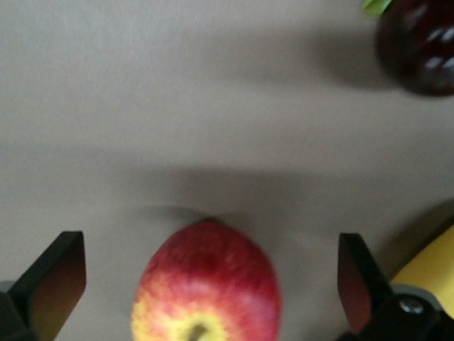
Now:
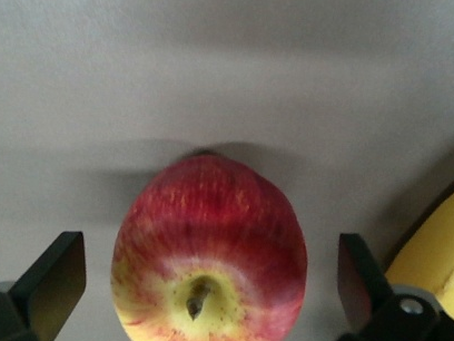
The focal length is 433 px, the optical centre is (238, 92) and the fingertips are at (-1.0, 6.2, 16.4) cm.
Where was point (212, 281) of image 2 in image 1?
[206, 322]
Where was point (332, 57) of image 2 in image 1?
[310, 147]
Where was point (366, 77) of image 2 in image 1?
[338, 164]
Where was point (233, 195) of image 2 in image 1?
[224, 257]
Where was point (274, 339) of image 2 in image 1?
out of view
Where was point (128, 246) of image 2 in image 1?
[146, 292]
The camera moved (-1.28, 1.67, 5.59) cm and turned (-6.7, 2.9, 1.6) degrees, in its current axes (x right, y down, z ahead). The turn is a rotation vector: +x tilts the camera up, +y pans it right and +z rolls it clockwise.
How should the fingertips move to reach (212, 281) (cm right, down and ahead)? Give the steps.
Same point in image 1: (206, 322)
Lens distortion: small
Corrected for the turn = (206, 322) rotated by (6.7, -2.9, -1.6) degrees = (192, 263)
Disparity in x = 192 − 212 = -20 px
Pixels from centre = 192 − 238 = -46 px
Depth = (focal length × move right − pixels from centre × move ahead) ÷ disparity = (433 × (-1.28) − (-46) × 5.59) ÷ (-20) = (-554.24 − (-257.14)) ÷ (-20) = -297.1 ÷ (-20) = 14.9 cm
Right of the camera = (x − centre x) × depth ÷ focal length = (212 − 238) × 14.9 ÷ 433 = -0.9 cm
Down from the camera = (y − centre y) × depth ÷ focal length = (281 − 92) × 14.9 ÷ 433 = 6.5 cm
Offset = (right, down, depth) − fingertips = (-0.9, 6.5, 14.9) − (-1.0, 6.2, 16.4) = (0.1, 0.3, -1.5) cm
Between the fingers? yes
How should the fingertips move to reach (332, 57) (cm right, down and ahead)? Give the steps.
Same point in image 1: (310, 147)
Lens distortion: small
Corrected for the turn = (310, 147) rotated by (6.7, -2.9, -1.6) degrees = (288, 94)
Disparity in x = 288 − 332 = -44 px
Pixels from centre = 288 − 238 = 50 px
Depth = (focal length × move right − pixels from centre × move ahead) ÷ disparity = (433 × (-1.28) − 50 × 5.59) ÷ (-44) = (-554.24 − 279.5) ÷ (-44) = -833.74 ÷ (-44) = 18.9 cm
Right of the camera = (x − centre x) × depth ÷ focal length = (332 − 238) × 18.9 ÷ 433 = 4.1 cm
Down from the camera = (y − centre y) × depth ÷ focal length = (57 − 92) × 18.9 ÷ 433 = -1.5 cm
Offset = (right, down, depth) − fingertips = (4.1, -1.5, 18.9) − (-1.0, 6.2, 16.4) = (5.1, -7.7, 2.5) cm
Between the fingers? no
